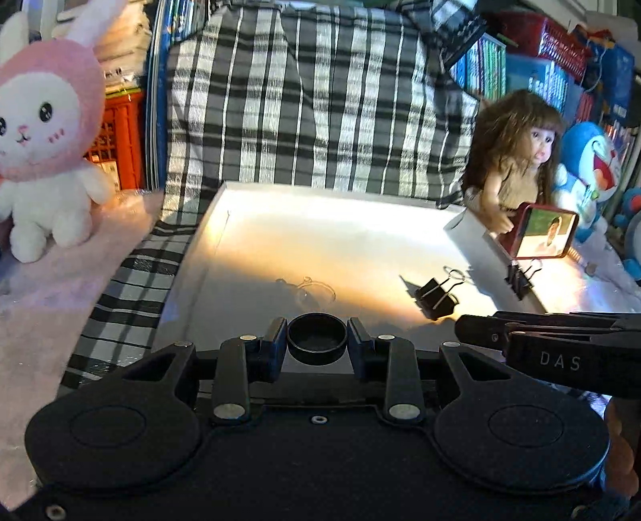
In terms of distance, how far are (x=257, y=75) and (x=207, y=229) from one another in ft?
0.606

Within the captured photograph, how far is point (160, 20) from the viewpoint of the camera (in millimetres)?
245

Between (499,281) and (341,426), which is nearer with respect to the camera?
(341,426)

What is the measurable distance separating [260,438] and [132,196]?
0.382m

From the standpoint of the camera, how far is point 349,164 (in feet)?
1.149

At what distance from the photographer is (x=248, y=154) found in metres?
0.322

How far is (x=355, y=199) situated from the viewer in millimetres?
337

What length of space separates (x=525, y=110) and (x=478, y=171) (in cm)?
12.5

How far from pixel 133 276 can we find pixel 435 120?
391 millimetres

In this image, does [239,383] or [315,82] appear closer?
[239,383]

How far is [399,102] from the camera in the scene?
1.097ft

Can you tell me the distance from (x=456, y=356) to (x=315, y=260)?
0.654 ft

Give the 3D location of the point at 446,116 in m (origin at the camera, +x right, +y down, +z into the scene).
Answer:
(0.171, -0.181, 0.346)

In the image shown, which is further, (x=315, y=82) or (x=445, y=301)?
(x=315, y=82)

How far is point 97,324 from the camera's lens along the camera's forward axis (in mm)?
175

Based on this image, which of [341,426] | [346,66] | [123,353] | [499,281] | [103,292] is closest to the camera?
[341,426]

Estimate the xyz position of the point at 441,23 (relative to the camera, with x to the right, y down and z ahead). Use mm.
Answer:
(157, -293, 276)

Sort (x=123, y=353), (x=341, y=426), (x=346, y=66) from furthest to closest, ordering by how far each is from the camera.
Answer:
(x=346, y=66) > (x=123, y=353) > (x=341, y=426)

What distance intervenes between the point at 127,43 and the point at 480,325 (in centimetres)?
43.8

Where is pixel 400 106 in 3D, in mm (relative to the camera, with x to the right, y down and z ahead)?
(103, -184, 336)

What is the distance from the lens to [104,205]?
0.312 meters

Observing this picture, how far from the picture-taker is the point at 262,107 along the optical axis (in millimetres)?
302

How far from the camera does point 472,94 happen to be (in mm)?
318
